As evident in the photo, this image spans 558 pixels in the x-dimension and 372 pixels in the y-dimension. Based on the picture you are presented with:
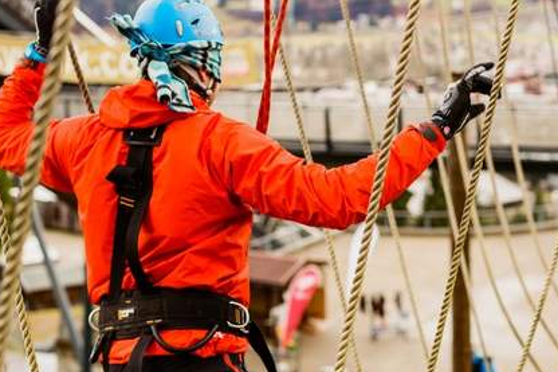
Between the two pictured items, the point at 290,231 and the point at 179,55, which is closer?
the point at 179,55

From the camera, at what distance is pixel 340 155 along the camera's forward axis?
486 inches

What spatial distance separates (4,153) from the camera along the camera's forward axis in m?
2.22

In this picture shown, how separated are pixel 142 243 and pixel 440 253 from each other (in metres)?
18.9

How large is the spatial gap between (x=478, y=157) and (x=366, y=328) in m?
13.4

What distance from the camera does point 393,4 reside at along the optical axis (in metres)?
50.7

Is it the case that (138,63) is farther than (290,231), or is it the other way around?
(290,231)

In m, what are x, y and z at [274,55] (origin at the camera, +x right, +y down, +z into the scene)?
(-0.01, -0.30, 2.24)

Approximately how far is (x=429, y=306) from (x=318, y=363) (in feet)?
10.2

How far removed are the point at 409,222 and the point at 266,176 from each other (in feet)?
69.7

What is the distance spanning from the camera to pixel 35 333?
1664 centimetres

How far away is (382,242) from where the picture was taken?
21699 mm

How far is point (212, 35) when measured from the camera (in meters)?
2.03

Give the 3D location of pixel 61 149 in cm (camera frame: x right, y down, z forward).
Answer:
(-47, -8, 209)

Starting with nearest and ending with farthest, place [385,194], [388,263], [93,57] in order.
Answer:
[385,194] → [93,57] → [388,263]

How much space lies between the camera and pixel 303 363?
44.8 feet

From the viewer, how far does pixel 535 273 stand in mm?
18072

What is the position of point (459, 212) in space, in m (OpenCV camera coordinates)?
(1.12, 0.17, 5.96)

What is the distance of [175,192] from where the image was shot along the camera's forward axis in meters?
1.91

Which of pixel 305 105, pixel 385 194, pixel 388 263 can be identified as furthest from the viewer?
pixel 388 263

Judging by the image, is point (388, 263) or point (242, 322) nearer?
point (242, 322)

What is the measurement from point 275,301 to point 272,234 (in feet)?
22.8

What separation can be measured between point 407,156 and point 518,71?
34.6 meters
